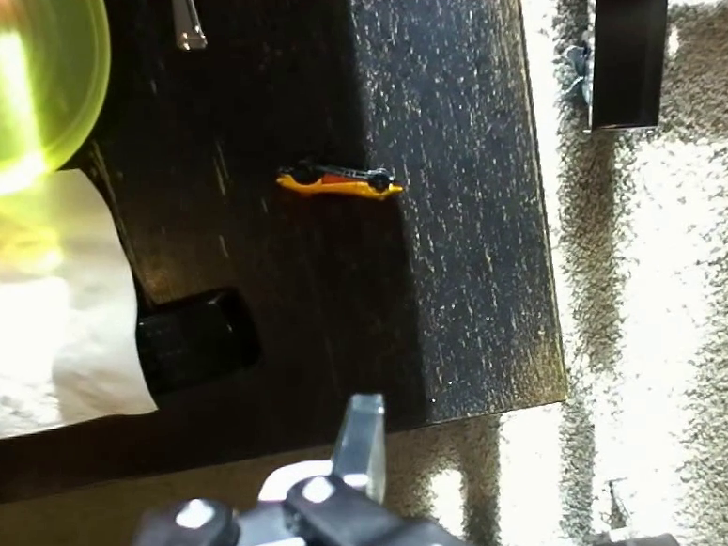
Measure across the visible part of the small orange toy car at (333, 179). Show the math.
Real size ≈ 7.3 cm
Opposite edges: (277, 176), (400, 184)
Size in pixels = √((400 - 277)² + (184 - 176)²) = 123 px
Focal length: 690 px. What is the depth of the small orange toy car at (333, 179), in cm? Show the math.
Depth = focal length × real size / size in pixels = 690 × 7.3 / 123 = 41.0 cm
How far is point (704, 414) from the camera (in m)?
0.950
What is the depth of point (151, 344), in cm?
45.2
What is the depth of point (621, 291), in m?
0.890
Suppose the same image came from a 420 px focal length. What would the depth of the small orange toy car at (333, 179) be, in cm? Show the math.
Depth = focal length × real size / size in pixels = 420 × 7.3 / 123 = 24.9 cm
